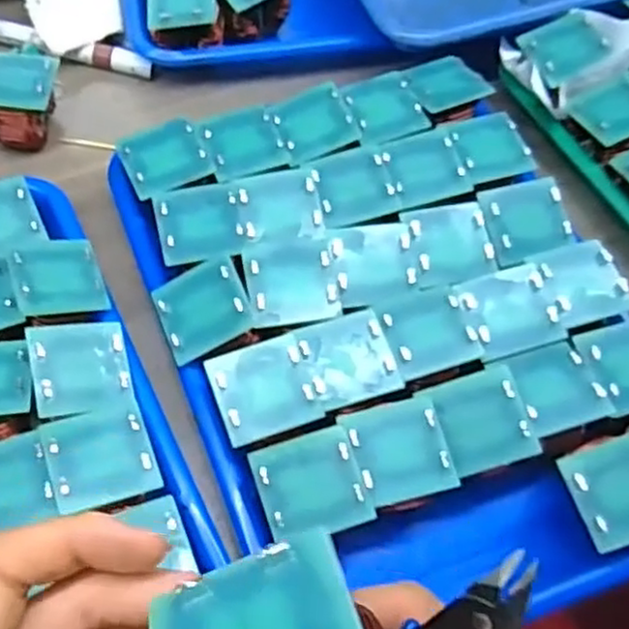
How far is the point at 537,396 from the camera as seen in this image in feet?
1.145

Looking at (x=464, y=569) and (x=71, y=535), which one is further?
(x=464, y=569)

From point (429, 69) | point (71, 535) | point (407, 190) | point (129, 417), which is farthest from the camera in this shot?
point (429, 69)

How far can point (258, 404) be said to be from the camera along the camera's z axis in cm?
33.2

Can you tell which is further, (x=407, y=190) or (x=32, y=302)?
(x=407, y=190)

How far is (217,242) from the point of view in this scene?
0.372 m

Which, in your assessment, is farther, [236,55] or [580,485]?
[236,55]

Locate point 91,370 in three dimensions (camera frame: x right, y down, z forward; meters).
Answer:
(-0.110, 0.028, 0.330)

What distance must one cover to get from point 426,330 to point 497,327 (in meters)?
0.038

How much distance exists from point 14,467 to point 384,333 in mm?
190

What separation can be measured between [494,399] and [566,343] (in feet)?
0.193

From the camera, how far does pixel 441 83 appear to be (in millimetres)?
460

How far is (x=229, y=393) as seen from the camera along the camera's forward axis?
0.332m

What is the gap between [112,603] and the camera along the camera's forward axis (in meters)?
0.159

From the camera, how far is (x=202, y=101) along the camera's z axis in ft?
1.654

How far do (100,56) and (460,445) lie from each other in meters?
0.364

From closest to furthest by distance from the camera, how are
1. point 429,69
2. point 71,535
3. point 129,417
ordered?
point 71,535
point 129,417
point 429,69

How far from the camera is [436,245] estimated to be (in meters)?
0.396

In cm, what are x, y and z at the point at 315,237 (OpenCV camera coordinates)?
(-0.1, -4.1, 38.4)

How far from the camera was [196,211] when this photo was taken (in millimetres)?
380

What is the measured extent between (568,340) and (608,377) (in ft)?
0.089

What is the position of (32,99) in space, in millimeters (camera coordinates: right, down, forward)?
(-174, -131, 419)

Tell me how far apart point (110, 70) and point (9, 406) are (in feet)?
0.918
